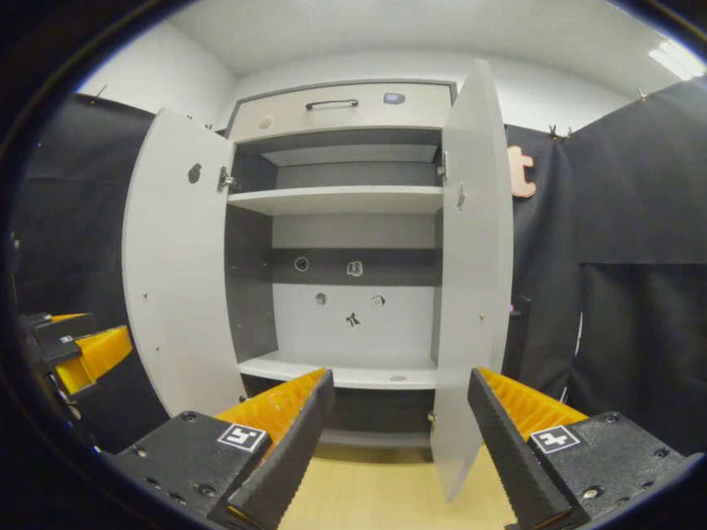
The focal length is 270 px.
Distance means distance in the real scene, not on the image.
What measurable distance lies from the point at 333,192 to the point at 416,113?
278 mm

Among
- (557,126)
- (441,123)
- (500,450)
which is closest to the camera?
(500,450)

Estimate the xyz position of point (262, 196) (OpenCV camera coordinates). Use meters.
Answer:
(-0.208, -0.171, 0.550)

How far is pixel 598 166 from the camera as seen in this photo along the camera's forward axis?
29.72 inches

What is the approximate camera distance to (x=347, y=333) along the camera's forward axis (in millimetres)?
903

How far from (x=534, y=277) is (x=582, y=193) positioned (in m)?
0.58

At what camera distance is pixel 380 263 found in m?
0.87

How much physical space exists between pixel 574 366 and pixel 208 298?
166.7 centimetres

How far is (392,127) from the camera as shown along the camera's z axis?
0.50m

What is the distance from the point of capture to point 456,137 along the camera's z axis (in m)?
0.37

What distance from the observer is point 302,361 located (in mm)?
772

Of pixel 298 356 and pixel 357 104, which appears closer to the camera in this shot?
pixel 357 104

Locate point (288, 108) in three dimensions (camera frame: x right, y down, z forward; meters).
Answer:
(-0.181, -0.434, 0.530)

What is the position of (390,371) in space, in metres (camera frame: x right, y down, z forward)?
(0.094, 0.335, 0.667)

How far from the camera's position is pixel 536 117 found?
1.03 metres

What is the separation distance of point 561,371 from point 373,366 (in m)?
1.16

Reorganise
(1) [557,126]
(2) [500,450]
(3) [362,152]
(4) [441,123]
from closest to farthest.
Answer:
(2) [500,450] < (4) [441,123] < (3) [362,152] < (1) [557,126]

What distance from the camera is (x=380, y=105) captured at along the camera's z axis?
0.50 metres

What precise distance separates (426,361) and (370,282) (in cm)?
35.0

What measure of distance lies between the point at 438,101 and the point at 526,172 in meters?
0.89

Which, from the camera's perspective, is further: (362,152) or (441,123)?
(362,152)

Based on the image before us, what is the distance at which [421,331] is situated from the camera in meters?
0.86
